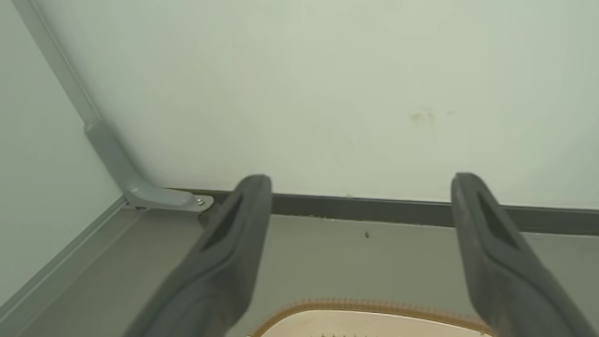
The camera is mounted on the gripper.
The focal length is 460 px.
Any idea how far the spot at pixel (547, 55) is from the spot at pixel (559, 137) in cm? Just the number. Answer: 11.6
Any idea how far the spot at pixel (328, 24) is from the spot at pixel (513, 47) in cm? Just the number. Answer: 24.2
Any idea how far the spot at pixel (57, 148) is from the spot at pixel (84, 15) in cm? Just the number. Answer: 23.4
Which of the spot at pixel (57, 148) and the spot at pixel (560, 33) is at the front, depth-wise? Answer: spot at pixel (560, 33)
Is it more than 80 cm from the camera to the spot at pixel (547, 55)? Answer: no
